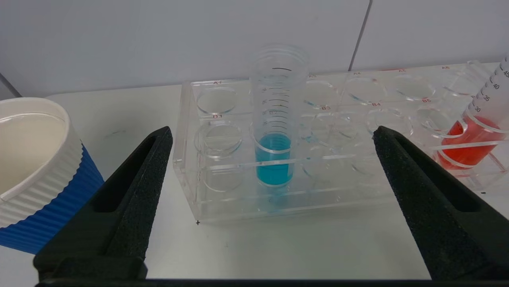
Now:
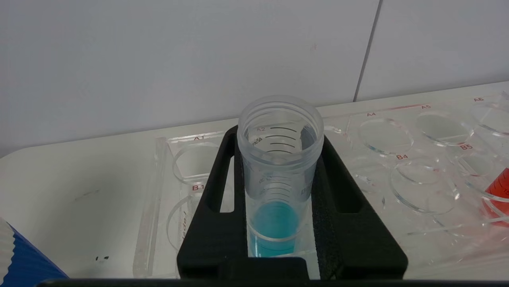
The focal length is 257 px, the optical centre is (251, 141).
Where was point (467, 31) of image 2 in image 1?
[441, 5]
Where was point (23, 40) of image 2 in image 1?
out of view
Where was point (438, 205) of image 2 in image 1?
hidden
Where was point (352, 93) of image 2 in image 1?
[342, 54]
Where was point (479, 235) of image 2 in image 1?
hidden
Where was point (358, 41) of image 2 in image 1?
[350, 7]
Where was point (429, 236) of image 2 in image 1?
hidden
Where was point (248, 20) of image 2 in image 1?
out of view
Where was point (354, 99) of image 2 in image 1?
[344, 61]
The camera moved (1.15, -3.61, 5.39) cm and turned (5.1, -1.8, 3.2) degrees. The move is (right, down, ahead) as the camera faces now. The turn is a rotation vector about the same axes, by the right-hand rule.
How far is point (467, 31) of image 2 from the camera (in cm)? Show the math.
In image 1: (441, 5)
Lens distortion: small
Corrected for the turn = (441, 5) rotated by (-5.1, 1.8, -3.2) degrees = (438, 20)
Disparity in x = 438 - 467 = -29 px
Pixels from centre = 438 - 251 = 187 px
Depth = (focal length * move right - pixels from centre * move ahead) / disparity = (257 * 1.15 - 187 * 5.39) / (-29) = (295.55 - 1007.93) / (-29) = -712.38 / (-29) = 24.6 cm
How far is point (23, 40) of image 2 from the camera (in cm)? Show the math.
In image 1: out of view, so can't triangulate
Depth: about 19.5 cm
